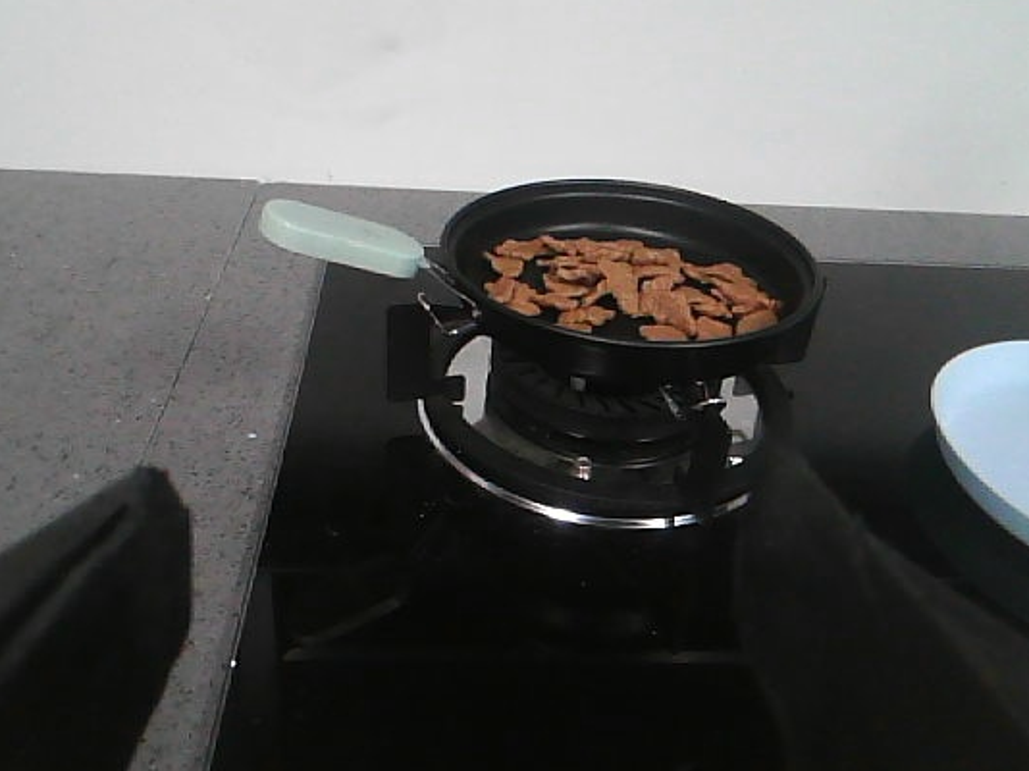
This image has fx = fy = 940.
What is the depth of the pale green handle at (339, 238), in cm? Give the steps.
Real span ≈ 6.4 cm
Edge pixels: (262, 217), (424, 261)
Span in pixels = √((424 - 262)² + (261 - 217)²) = 168 px
Distance = focal length × real span / span in pixels = 940 × 6.4 / 168 = 35.8 cm
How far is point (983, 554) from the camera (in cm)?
38.8
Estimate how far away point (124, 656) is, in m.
0.091
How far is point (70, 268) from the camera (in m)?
0.554
